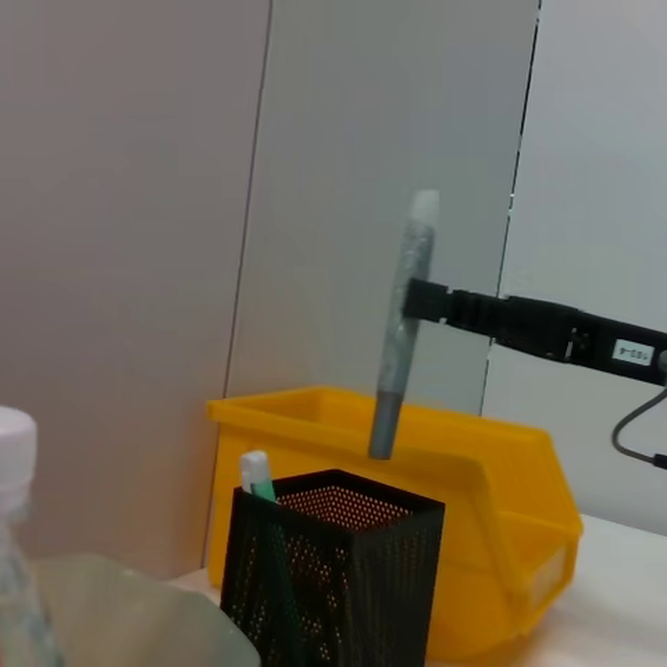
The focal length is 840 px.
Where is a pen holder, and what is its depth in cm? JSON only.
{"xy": [335, 570], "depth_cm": 35.2}
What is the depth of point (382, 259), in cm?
70.8
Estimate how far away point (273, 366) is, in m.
0.604
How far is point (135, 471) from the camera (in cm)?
51.0
